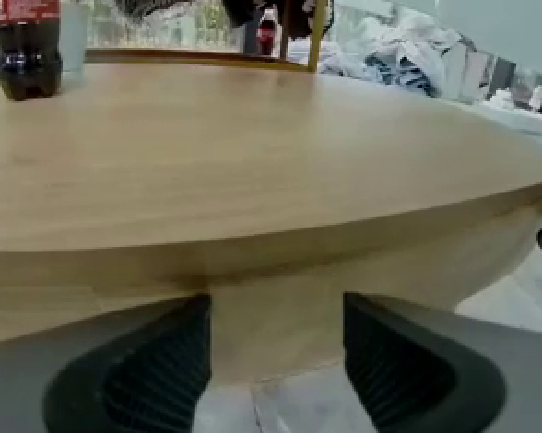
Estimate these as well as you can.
Operator: Of the spot at <413, 83> and the spot at <522, 188>, which has the smaller depth?
A) the spot at <413, 83>
B) the spot at <522, 188>
Robot: B)
Operator: From this vantage point, how far off is the spot at <406, 198>?
A) 7.0 centimeters
B) 2.5 centimeters
C) 11.6 centimeters
D) 4.2 centimeters
Robot: C)
Operator: what is distance of the spot at <325, 89> to the camera
A) 25.4 centimeters
B) 35.5 centimeters
Robot: B)
Operator: How far is the spot at <522, 188> from the spot at <325, 89>?
A) 54.0 centimeters
B) 28.3 centimeters
C) 102.7 centimeters
Robot: B)
Operator: Along the viewing direction, how far away is the spot at <502, 245>?
A) 8.6 centimeters
B) 14.1 centimeters
C) 22.9 centimeters
D) 37.2 centimeters
Robot: B)
